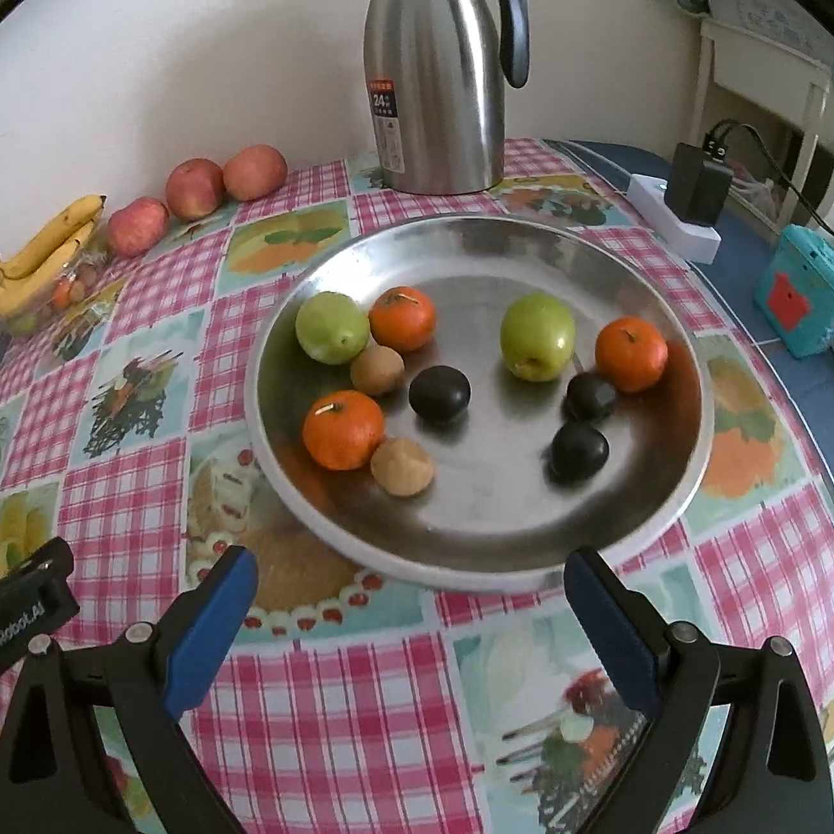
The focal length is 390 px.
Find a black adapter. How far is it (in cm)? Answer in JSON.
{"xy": [700, 206], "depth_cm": 21.1}
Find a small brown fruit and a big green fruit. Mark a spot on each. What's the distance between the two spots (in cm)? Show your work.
Small brown fruit: at (401, 467), depth ~ 16.2 cm
Big green fruit: at (536, 334), depth ~ 17.2 cm
Gap in the image plane ~ 8.7 cm
Depth gap = 17.2 - 16.2 = 1.0 cm
Straight-line distance = sqrt(gap in the image plane**2 + depth gap**2) = sqrt(8.7**2 + 1.0**2) = 8.8 cm
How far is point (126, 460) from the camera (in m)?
0.204
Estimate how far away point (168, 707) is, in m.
0.050
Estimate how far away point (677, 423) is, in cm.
15.7
